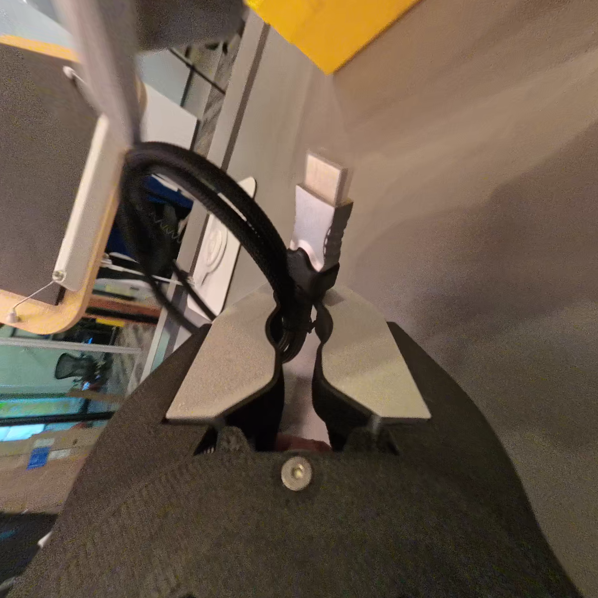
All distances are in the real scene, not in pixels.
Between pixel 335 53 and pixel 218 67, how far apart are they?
17.836ft

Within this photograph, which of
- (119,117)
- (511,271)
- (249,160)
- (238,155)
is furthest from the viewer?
(238,155)

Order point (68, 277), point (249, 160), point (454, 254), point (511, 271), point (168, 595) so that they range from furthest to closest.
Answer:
point (249, 160), point (68, 277), point (454, 254), point (511, 271), point (168, 595)

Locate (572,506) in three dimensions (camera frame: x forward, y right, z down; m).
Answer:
(0.095, 0.104, 0.079)

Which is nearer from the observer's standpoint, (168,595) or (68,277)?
(168,595)

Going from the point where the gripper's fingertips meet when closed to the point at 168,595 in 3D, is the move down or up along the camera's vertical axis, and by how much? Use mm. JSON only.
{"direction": "down", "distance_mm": 53}

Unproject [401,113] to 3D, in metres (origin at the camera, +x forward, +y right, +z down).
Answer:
(0.196, 0.080, -0.145)

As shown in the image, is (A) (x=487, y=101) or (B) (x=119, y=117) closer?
(B) (x=119, y=117)

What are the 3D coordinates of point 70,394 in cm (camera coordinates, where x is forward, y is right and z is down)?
(335.1, -304.7, 127.9)

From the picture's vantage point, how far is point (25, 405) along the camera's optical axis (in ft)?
13.951

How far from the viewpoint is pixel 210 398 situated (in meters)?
0.067

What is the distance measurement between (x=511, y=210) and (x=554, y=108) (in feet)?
0.172

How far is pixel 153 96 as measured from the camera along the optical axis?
3749 millimetres

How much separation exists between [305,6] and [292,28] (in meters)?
0.022

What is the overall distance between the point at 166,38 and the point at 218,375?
0.383 feet

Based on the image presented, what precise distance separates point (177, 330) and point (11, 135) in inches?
13.48

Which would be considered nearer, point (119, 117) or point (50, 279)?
point (119, 117)

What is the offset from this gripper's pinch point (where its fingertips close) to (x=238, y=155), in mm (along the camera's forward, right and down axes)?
(313, -110, -249)

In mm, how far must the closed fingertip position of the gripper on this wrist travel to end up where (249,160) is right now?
355

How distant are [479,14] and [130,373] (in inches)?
192.19

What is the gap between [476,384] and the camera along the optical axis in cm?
12.5

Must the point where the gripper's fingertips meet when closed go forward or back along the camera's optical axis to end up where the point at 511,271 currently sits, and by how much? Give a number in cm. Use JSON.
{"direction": "back", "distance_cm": 1.8}

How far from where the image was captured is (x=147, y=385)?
71 millimetres

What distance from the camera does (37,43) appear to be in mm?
306

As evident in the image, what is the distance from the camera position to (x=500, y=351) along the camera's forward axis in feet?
0.396

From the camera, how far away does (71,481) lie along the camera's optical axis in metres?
2.801

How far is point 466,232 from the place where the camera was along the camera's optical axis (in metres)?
0.143
